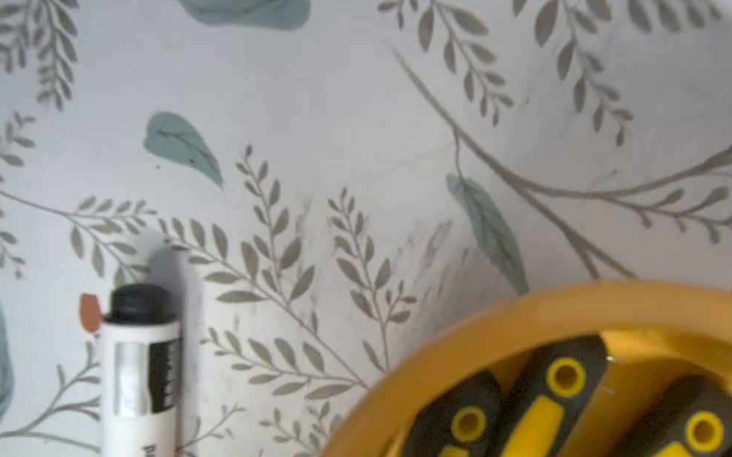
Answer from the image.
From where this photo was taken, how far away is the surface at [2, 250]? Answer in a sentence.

The surface at [2, 250] sits 14.7 cm from the camera.

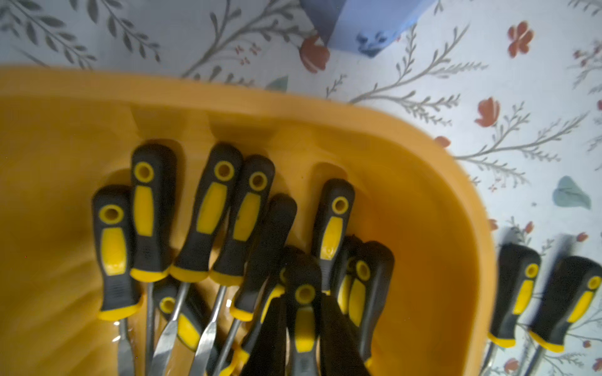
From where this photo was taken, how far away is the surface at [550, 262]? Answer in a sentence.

The surface at [550, 262] sits 14.1 cm from the camera.

